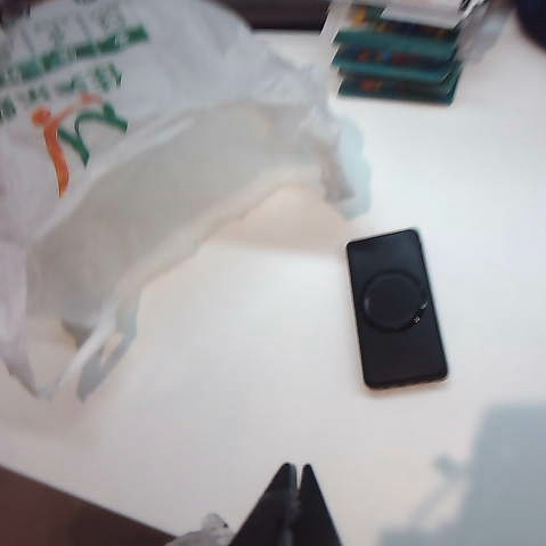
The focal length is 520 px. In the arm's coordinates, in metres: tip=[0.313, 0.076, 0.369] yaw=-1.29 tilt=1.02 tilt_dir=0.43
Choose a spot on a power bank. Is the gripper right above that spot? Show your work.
Power bank: pixel (394, 308)
Spot straight below the gripper: (439, 515)
Offset right in the picture: about -0.026 m
Offset up in the picture: about 0.158 m
Picture right, in the arm's axes = (cos(yaw), sin(yaw)) = (cos(-1.29), sin(-1.29)) = (0.277, -0.961)
Picture up, in the arm's axes = (-sin(yaw), cos(yaw)) = (0.961, 0.277)
Move = offset right * picture right + offset up * picture up = -0.026 * (0.277, -0.961) + 0.158 * (0.961, 0.277) = (0.145, 0.069) m
New position = tip + move = (0.313, 0.076) + (0.145, 0.069) = (0.458, 0.145) m
Length of the move = sqrt(0.145^2 + 0.069^2) = 0.161 m
Lined up (within 0.02 m)? 0.161 >= 0.02, so no
